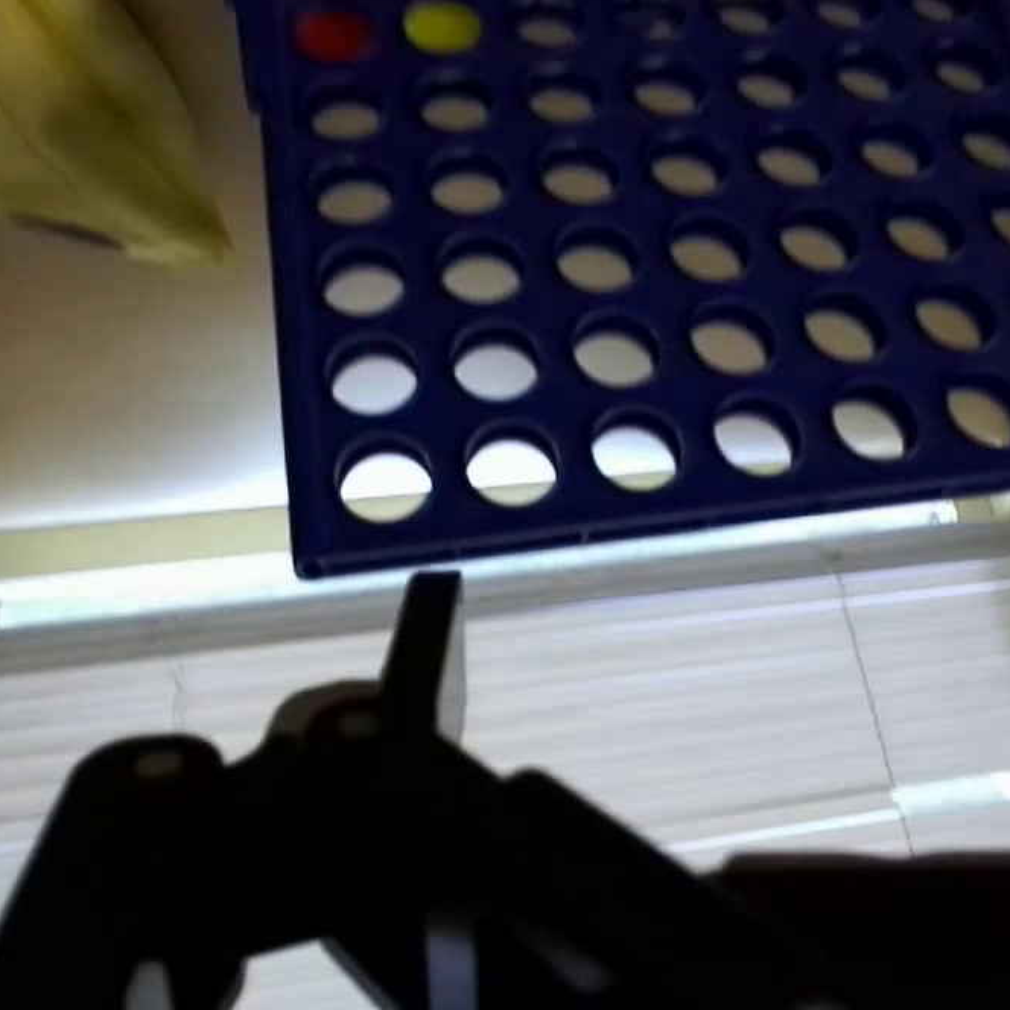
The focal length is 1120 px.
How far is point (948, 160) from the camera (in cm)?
35.7
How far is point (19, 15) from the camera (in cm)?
36.2
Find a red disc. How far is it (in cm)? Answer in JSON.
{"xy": [335, 32], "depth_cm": 36.4}
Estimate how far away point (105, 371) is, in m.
0.622
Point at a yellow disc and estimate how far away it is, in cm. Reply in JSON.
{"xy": [443, 25], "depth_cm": 36.9}
